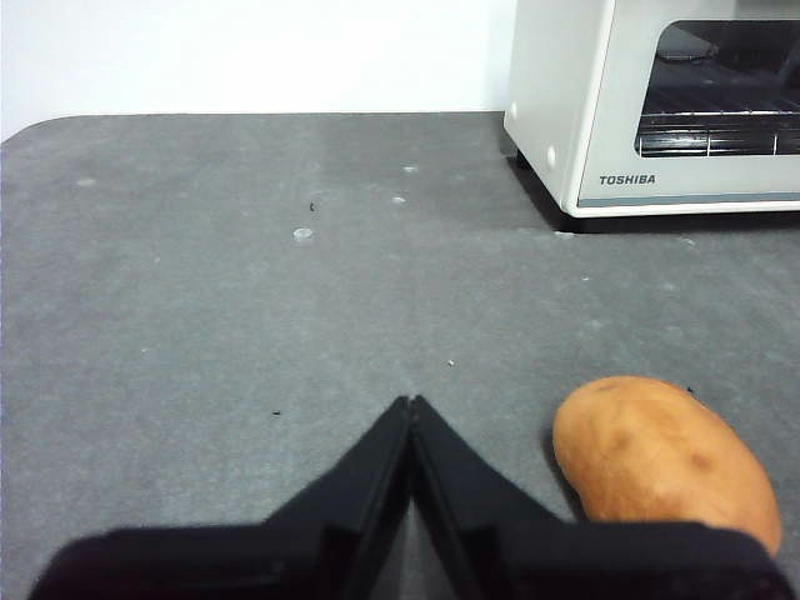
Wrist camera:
Forward gap along the tool axis between gripper tips and the potato seen at [645, 455]?
[A] 44 mm [B] 91 mm [C] 63 mm
[C]
To center the potato seen at [645, 455] on the gripper's axis, what sideways and vertical motion is required?
[A] right: 82 mm, down: 50 mm [B] right: 82 mm, up: 50 mm [C] left: 82 mm, down: 50 mm [D] left: 82 mm, up: 50 mm
[A]
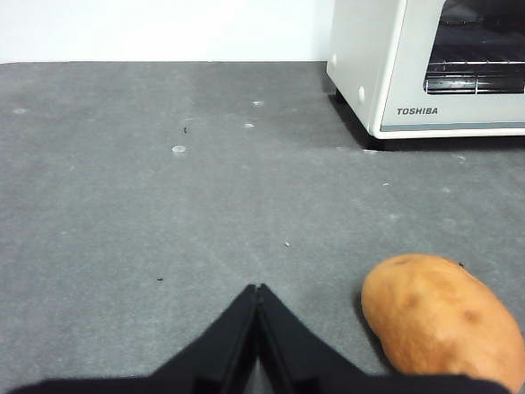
Forward gap along the tool axis between gripper tips and the potato seen at [438, 320]?
[A] 139 mm [B] 88 mm [C] 56 mm
[C]
To center the potato seen at [438, 320] on the gripper's axis, what sideways and vertical motion is required?
[A] right: 83 mm, down: 41 mm [B] right: 83 mm, up: 41 mm [C] left: 83 mm, up: 41 mm [D] left: 83 mm, down: 41 mm
[A]
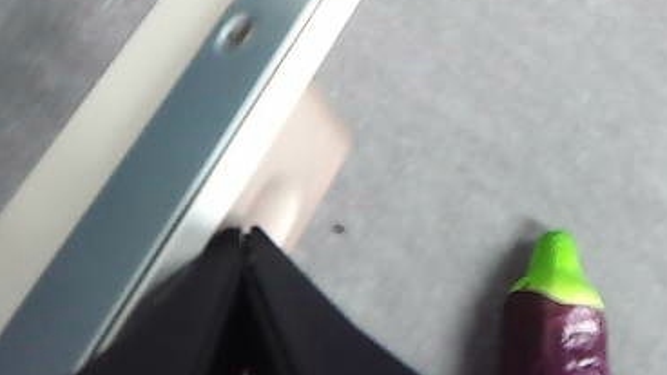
Forward gap along the tool axis between gripper tips and the eggplant seen at [551, 359]?
[A] 60 mm [B] 123 mm
[B]
To center the eggplant seen at [551, 359] on the gripper's axis, what sideways and vertical motion is required?
[A] right: 103 mm, up: 111 mm [B] left: 103 mm, down: 111 mm [C] right: 103 mm, down: 111 mm [D] left: 103 mm, up: 111 mm
[C]
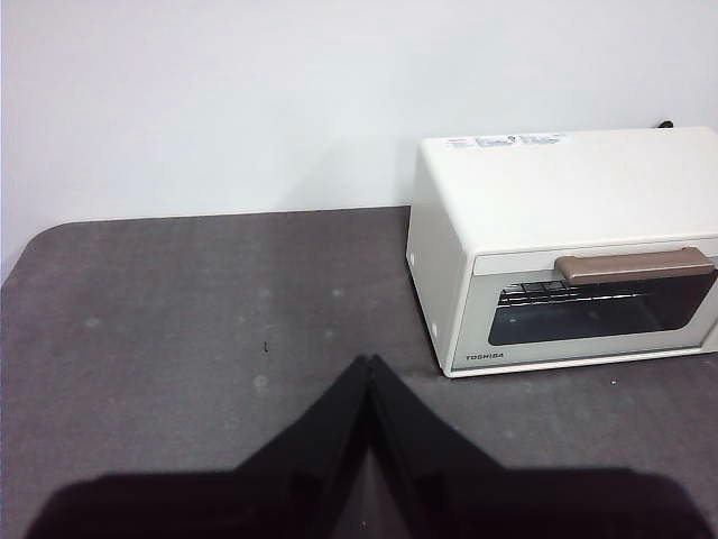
Forward gap along the tool axis between gripper tips and the handle seen at [581, 270]?
[A] 143 mm [B] 66 mm [C] 310 mm [D] 672 mm
[C]
